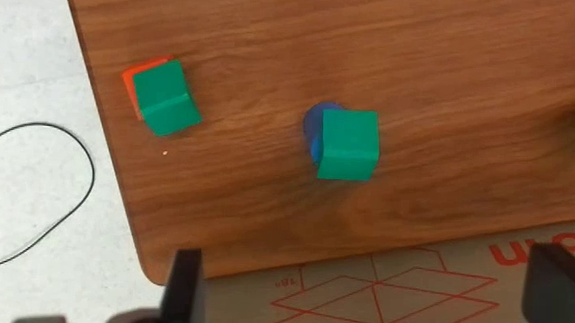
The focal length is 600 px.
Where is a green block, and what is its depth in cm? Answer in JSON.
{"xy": [170, 114], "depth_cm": 35.4}
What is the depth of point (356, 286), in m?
0.438
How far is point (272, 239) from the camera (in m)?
0.436
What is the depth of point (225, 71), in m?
0.389
